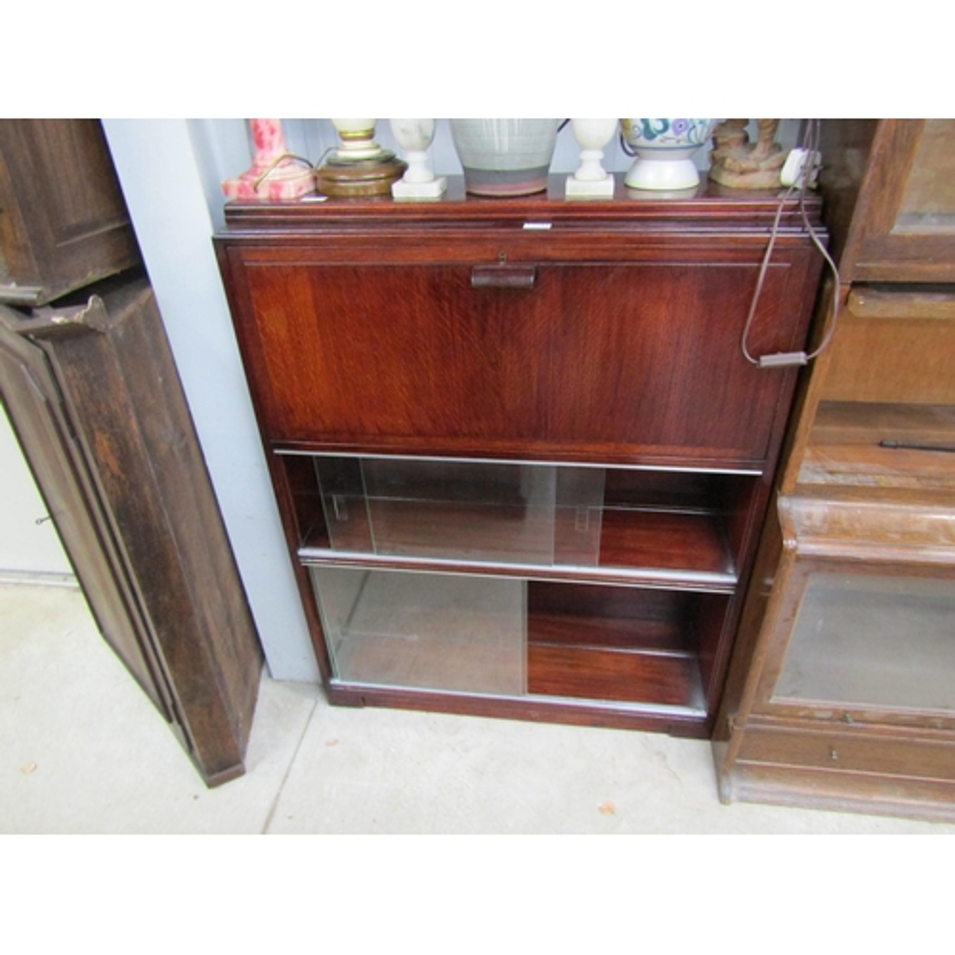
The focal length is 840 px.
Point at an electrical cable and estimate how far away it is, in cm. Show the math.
Position in the image: (816, 241)
Edge pixels: (778, 367), (814, 119)
Size in the image = √((814 − 778)² + (367 − 119)²) = 251 px
Physical size ≈ 37.1 cm
Distance = focal length × physical size ÷ size in the image = 840 × 37.1 ÷ 251 = 124.2 cm
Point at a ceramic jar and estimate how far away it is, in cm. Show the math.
Position in the image: (505, 153)
Edge pixels: (457, 151), (552, 155)
Size in the image = √((552 − 457)² + (155 − 151)²) = 95 px
Physical size ≈ 15.3 cm
Distance = focal length × physical size ÷ size in the image = 840 × 15.3 ÷ 95 = 135.3 cm
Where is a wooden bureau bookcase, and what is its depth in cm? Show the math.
Position in the image: (520, 440)
Edge pixels: (228, 205), (732, 640)
Size in the image = √((732 − 228)² + (640 − 205)²) = 666 px
Physical size ≈ 115.9 cm
Distance = focal length × physical size ÷ size in the image = 840 × 115.9 ÷ 666 = 146.2 cm
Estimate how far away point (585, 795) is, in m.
1.709
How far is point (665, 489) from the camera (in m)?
1.803
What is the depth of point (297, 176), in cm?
141.8
